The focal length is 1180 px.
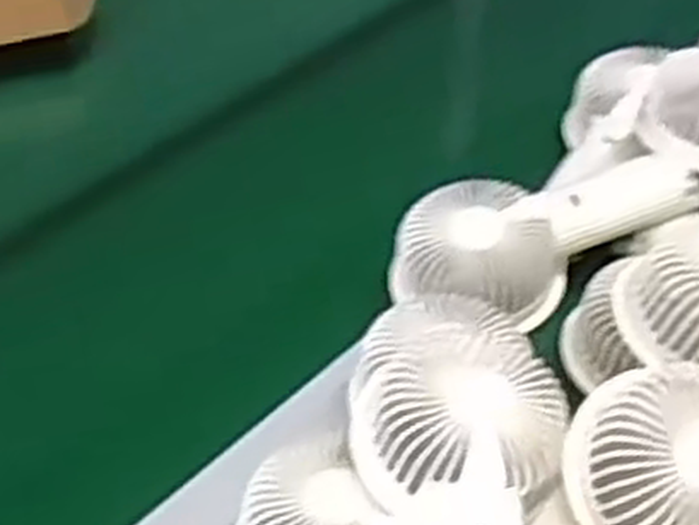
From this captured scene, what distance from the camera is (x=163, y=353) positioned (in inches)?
44.64

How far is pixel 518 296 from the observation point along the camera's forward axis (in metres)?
0.621

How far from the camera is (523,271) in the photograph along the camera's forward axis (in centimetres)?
61.6

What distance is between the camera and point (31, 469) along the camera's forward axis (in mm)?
1033

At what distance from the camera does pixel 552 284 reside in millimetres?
630

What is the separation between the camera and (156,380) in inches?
44.58

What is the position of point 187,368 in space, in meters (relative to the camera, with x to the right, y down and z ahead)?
(-0.159, 0.104, 1.150)

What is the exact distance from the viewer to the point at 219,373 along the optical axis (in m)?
1.170

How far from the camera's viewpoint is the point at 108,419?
1093 millimetres

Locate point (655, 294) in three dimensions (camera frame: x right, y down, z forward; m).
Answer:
(0.137, 0.015, 0.534)

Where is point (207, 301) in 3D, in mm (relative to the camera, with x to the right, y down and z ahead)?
(-139, 39, 1157)

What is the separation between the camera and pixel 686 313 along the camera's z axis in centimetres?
52.8

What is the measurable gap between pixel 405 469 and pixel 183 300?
2.272 feet
